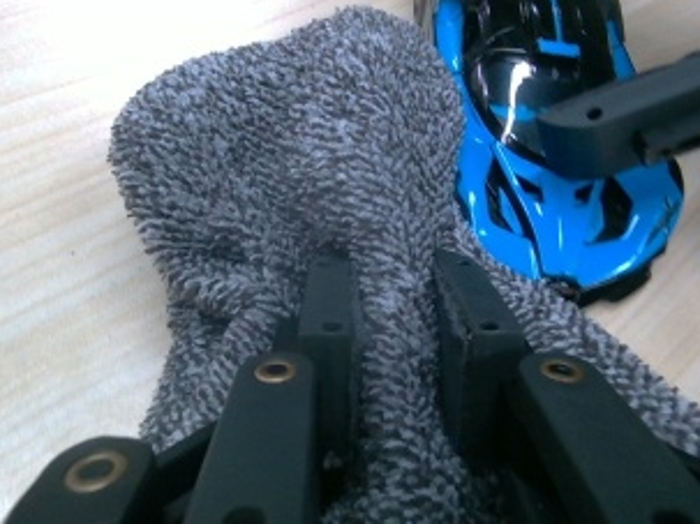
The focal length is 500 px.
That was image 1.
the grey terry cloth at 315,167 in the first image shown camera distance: 8.7cm
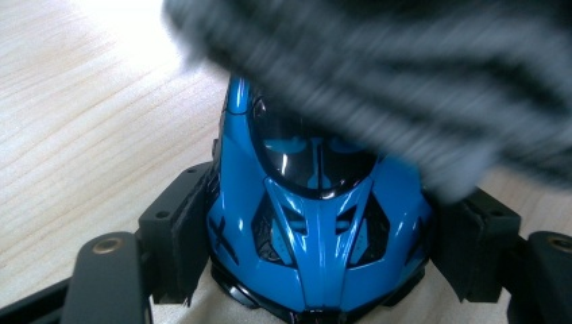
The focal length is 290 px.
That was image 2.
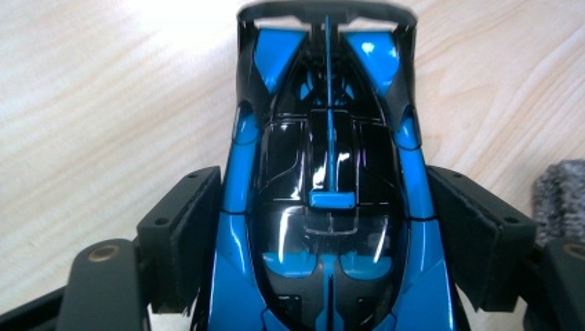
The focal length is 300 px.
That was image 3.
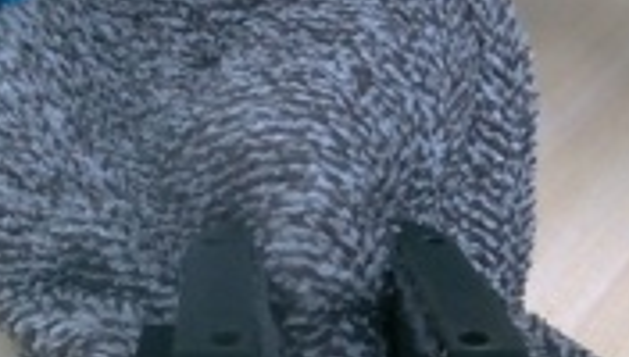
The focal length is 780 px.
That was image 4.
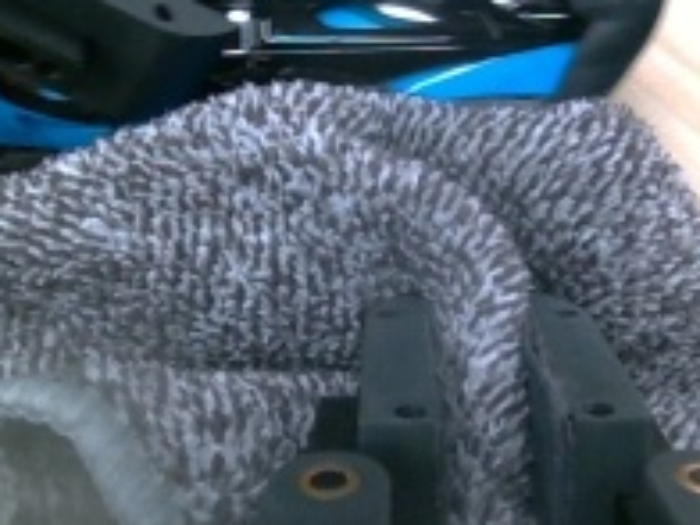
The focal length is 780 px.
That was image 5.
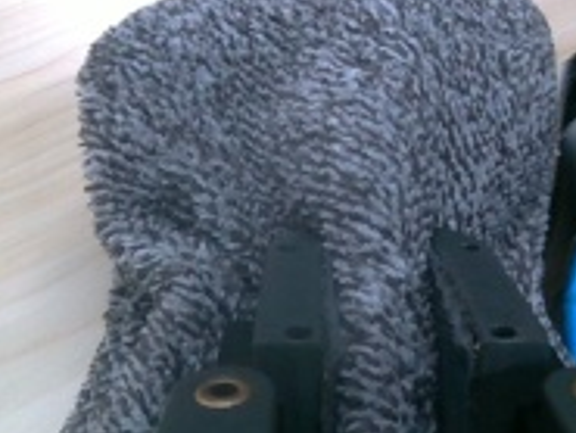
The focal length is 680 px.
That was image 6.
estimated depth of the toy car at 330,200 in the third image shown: 8.1cm
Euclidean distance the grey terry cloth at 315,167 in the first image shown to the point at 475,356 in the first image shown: 4.1cm
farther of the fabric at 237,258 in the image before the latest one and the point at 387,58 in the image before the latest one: the point at 387,58 in the image before the latest one
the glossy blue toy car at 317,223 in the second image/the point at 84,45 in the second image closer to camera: the glossy blue toy car at 317,223 in the second image
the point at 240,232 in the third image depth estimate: 8.0cm
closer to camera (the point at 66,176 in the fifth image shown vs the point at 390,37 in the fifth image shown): the point at 66,176 in the fifth image shown
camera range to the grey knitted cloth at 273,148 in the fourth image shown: 9.3cm
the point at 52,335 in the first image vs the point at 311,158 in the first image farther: the point at 52,335 in the first image
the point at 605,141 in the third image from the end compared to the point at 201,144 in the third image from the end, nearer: the point at 201,144 in the third image from the end
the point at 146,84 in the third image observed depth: 13.9cm
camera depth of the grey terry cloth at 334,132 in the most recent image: 8.8cm
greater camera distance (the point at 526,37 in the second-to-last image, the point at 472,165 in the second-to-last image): the point at 526,37 in the second-to-last image
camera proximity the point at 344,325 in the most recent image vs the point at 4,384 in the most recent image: the point at 344,325 in the most recent image
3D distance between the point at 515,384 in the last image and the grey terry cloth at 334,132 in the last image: 3.8cm
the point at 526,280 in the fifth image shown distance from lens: 8.3cm
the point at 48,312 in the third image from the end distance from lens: 8.9cm
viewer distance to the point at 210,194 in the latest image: 9.2cm
